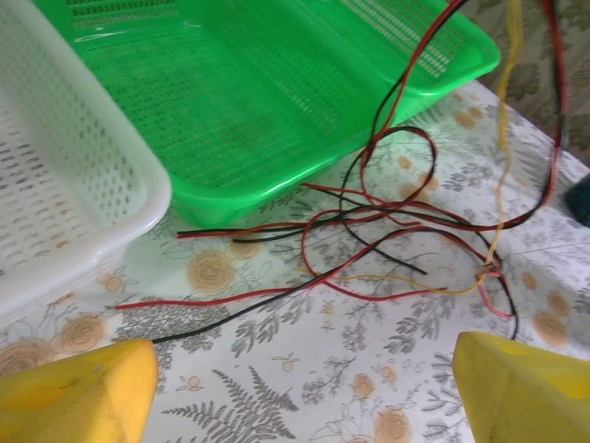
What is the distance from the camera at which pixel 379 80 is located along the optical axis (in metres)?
0.38

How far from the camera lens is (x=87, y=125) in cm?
27.0

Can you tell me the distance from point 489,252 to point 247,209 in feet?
0.94

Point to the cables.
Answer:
[387, 217]

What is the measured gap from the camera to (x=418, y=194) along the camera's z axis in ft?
1.45

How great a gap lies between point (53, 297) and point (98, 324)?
3.7 centimetres

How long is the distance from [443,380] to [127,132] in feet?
1.08

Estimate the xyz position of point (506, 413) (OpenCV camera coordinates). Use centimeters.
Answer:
(4.2, 3.9, 7.2)

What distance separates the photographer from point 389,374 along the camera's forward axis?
1.013 feet

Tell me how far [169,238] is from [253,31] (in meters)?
0.29

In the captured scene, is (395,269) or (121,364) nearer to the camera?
(121,364)

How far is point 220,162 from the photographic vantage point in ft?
1.26

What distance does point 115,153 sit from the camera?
253 millimetres

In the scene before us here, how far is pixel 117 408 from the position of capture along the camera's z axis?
0.252ft

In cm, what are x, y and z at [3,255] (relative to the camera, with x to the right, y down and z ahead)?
(-22.8, 2.6, 27.4)

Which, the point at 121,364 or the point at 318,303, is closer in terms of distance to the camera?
the point at 121,364

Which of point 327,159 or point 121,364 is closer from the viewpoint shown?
point 121,364

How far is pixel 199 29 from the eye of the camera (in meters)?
0.49
